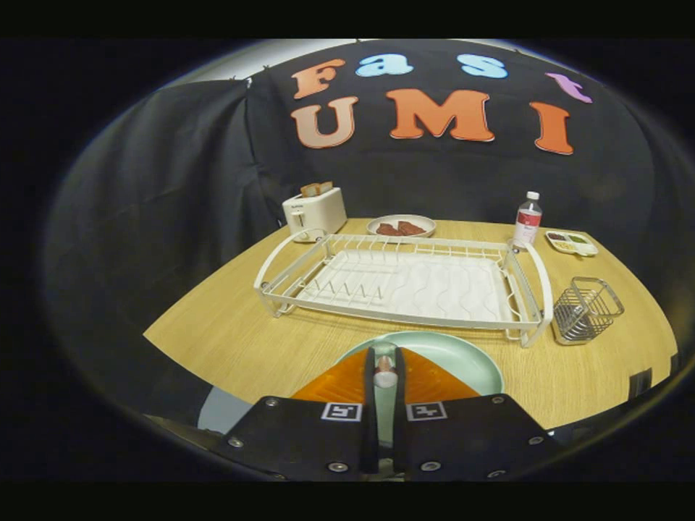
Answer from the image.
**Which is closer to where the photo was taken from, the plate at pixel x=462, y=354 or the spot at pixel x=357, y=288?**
plate at pixel x=462, y=354

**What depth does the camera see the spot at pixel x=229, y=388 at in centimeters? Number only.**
26.7

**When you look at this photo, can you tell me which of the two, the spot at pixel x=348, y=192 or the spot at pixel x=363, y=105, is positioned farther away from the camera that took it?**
spot at pixel x=348, y=192

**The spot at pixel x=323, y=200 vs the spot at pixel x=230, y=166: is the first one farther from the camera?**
No.

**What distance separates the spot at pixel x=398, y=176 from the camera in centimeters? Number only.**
77.0

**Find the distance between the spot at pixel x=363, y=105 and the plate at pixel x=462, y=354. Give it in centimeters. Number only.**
86.2

